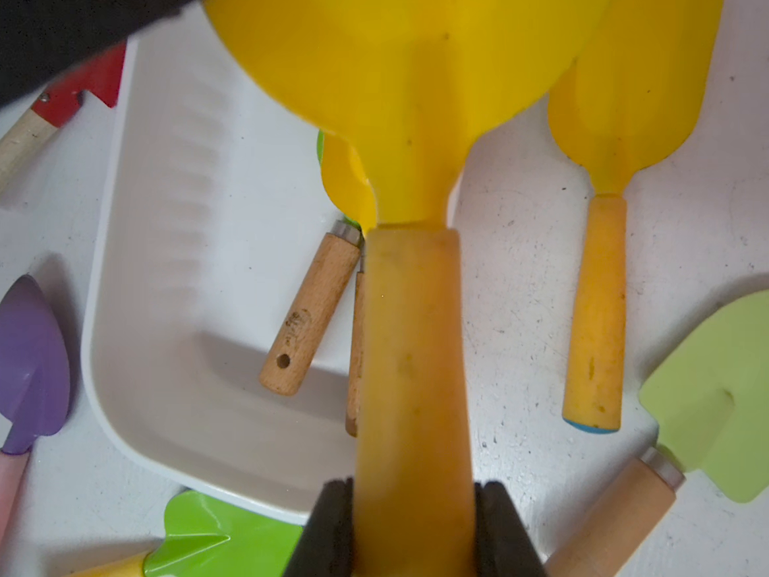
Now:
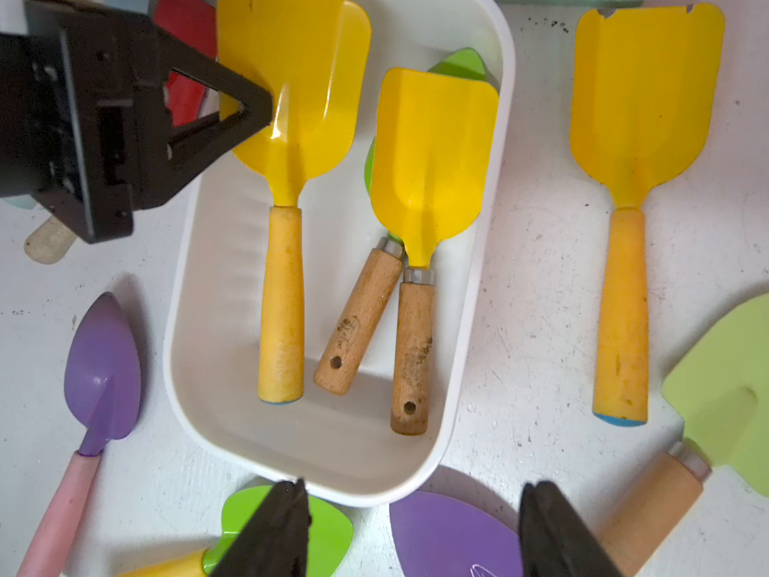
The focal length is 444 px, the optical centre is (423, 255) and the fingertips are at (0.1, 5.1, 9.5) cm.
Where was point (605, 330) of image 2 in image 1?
[579, 328]
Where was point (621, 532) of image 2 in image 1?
[591, 546]
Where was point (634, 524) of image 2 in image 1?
[603, 538]
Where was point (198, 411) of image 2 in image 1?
[125, 414]
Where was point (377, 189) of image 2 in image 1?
[331, 166]
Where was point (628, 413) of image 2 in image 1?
[600, 420]
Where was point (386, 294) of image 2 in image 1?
[340, 285]
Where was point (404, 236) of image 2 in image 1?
[361, 219]
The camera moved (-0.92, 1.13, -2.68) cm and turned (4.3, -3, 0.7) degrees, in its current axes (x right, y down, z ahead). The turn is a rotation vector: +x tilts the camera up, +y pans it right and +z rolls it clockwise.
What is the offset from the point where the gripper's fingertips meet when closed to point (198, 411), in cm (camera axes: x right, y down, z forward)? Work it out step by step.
Same point in image 1: (125, 414)
Lens distortion: small
Without the rotation = (125, 414) rotated by (-4.3, 3, -0.7) degrees = (151, 450)
Shift in x = 151 - 198 = -47 px
Pixels from centre = 151 - 423 = -272 px
Depth = (focal length * move right - pixels from centre * move ahead) / shift = (444 * (-0.92) - (-272) * (-2.68)) / (-47) = (-408.48 - 728.96) / (-47) = -1137.44 / (-47) = 24.2 cm
Right of the camera: about -12.2 cm
Down from the camera: about 7.9 cm
Offset = (right, down, depth) - fingertips = (-12.2, 7.9, 24.2) - (0.1, 5.1, 9.5) = (-12.3, 2.8, 14.7) cm
Would closing now pinch that exact spot? no
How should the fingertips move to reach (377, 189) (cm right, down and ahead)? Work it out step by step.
Same point in image 1: (331, 166)
Lens distortion: small
Without the rotation = (331, 166) rotated by (-4.3, 3, -0.7) degrees = (355, 202)
Shift in x = 355 - 377 = -22 px
Pixels from centre = 355 - 423 = -68 px
Depth = (focal length * move right - pixels from centre * move ahead) / shift = (444 * (-0.92) - (-68) * (-2.68)) / (-22) = (-408.48 - 182.24) / (-22) = -590.72 / (-22) = 26.9 cm
Right of the camera: about -2.7 cm
Down from the camera: about -3.7 cm
Offset = (right, down, depth) - fingertips = (-2.7, -3.7, 26.9) - (0.1, 5.1, 9.5) = (-2.8, -8.8, 17.4) cm
Would closing now pinch that exact spot? no
